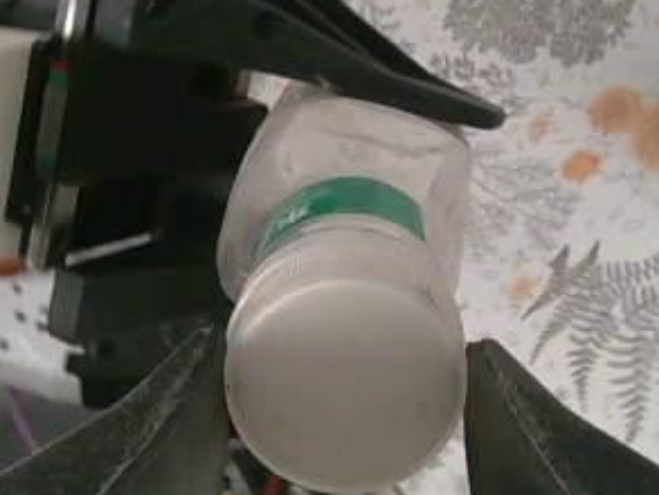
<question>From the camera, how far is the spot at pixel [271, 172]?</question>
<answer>approximately 21.7 centimeters</answer>
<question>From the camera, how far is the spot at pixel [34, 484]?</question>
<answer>approximately 8.4 centimeters</answer>
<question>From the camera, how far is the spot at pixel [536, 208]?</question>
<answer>approximately 52.7 centimeters</answer>
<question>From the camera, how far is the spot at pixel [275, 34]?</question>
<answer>approximately 23.5 centimeters</answer>
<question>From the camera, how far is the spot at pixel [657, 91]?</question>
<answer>approximately 50.1 centimeters</answer>
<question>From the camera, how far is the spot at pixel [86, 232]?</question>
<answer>approximately 25.2 centimeters</answer>
